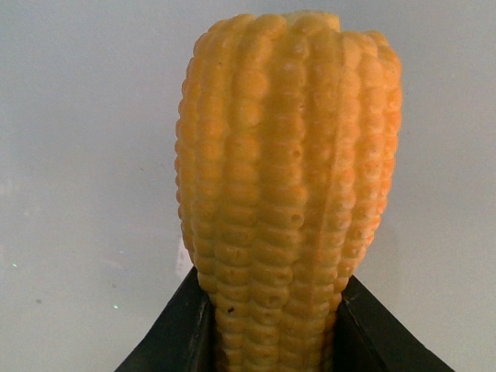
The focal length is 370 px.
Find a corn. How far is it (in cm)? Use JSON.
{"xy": [287, 185], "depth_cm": 6.5}
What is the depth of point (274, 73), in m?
0.065
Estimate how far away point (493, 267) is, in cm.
16.3
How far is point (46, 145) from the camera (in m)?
0.186
